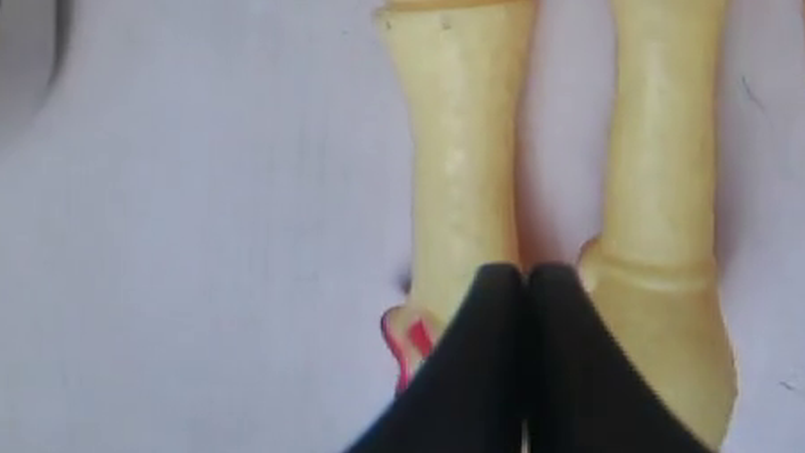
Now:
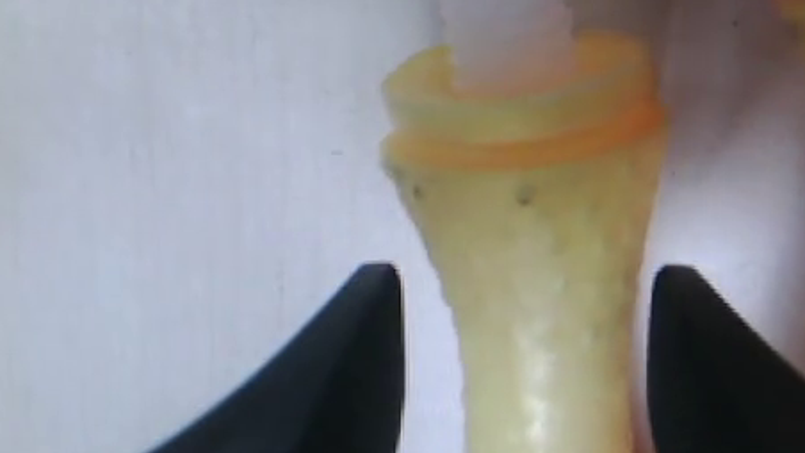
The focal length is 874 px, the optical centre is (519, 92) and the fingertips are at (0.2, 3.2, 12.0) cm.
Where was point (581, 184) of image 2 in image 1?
[478, 19]
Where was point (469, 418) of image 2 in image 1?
[415, 171]
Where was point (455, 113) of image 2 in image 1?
out of view
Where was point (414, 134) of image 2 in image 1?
out of view
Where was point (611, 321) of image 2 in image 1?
[497, 109]
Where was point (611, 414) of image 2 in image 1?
[497, 166]
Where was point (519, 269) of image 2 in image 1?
[442, 67]
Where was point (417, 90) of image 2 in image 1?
out of view
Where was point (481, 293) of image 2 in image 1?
[422, 84]
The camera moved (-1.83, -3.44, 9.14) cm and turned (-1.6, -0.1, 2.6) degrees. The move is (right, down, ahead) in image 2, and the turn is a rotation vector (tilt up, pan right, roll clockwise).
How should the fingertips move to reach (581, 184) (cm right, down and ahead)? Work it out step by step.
In image 1: (478, 19)
Lens distortion: small
Without the rotation = (478, 19) rotated by (1.6, 0.1, -2.6) degrees = (476, -4)
Disparity in y = -4 - 184 = -188 px
Pixels from centre = -4 - 92 = -96 px
Depth = (focal length · move down - pixels from centre · move ahead) / disparity = (874 · (-3.44) - (-96) · 9.14) / (-188) = (-3006.56 - (-877.44)) / (-188) = -2129.12 / (-188) = 11.3 cm
Right of the camera = (x - centre x) · depth / focal length = (581 - 519) · 11.3 / 874 = 0.8 cm
Down from the camera = (y - centre y) · depth / focal length = (184 - 92) · 11.3 / 874 = 1.2 cm
Offset = (right, down, depth) - fingertips = (0.8, 1.2, 11.3) - (0.2, 3.2, 12.0) = (0.6, -2.0, -0.7) cm
If I closed now, would that point be between the fingertips? no
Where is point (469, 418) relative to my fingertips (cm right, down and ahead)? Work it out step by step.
In image 1: (415, 171)
Lens distortion: small
Without the rotation = (415, 171) rotated by (1.6, 0.1, -2.6) degrees = (420, 151)
Disparity in y = 151 - 418 = -267 px
Pixels from centre = 151 - 92 = 59 px
Depth = (focal length · move down - pixels from centre · move ahead) / disparity = (874 · (-3.44) - 59 · 9.14) / (-267) = (-3006.56 - 539.26) / (-267) = -3545.82 / (-267) = 13.3 cm
Right of the camera = (x - centre x) · depth / focal length = (469 - 519) · 13.3 / 874 = -0.8 cm
Down from the camera = (y - centre y) · depth / focal length = (418 - 92) · 13.3 / 874 = 5.0 cm
Offset = (right, down, depth) - fingertips = (-0.8, 5.0, 13.3) - (0.2, 3.2, 12.0) = (-1.0, 1.8, 1.3) cm
If I closed now, would that point be between the fingertips? no
